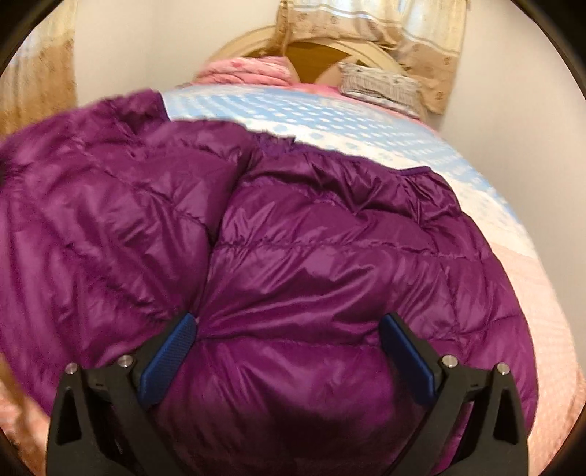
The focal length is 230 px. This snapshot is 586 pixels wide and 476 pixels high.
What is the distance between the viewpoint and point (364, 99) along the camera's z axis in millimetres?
1068

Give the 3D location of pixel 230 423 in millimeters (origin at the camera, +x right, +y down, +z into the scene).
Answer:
(-22, 67, 66)

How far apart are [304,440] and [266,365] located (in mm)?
37

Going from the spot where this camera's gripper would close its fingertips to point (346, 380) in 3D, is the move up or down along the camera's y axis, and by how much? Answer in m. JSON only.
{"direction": "down", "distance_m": 0.019}

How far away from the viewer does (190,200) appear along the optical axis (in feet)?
0.384

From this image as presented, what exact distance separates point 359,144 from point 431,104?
1.433m

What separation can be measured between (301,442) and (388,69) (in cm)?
179.5

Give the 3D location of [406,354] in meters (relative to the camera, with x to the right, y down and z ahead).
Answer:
(0.047, 0.042, 0.074)

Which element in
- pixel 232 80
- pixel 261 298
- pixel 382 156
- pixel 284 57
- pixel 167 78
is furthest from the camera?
pixel 167 78

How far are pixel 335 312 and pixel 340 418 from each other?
4.9 cm

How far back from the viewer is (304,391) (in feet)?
0.254

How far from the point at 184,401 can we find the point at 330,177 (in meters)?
0.161

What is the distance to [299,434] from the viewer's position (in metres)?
0.067

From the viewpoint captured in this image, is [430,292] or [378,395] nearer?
[378,395]

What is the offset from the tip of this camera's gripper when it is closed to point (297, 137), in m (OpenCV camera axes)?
(0.017, -0.241, 0.256)

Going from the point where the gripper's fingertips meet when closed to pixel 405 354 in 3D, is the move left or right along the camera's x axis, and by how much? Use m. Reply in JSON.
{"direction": "right", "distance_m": 0.046}

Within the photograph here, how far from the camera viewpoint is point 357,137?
455 mm

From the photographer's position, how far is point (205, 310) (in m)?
0.103

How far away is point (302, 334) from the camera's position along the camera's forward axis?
0.324ft

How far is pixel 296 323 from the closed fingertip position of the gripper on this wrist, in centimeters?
3.1

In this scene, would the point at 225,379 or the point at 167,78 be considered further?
the point at 167,78

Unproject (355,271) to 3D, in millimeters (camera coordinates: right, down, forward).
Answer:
(34, 11, 109)

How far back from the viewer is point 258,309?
10.3 cm

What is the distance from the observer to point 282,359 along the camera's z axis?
8.9 cm

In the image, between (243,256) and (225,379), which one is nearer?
(225,379)

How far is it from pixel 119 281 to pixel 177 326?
3.7 centimetres

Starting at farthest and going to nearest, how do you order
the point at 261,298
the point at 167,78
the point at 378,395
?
1. the point at 167,78
2. the point at 261,298
3. the point at 378,395
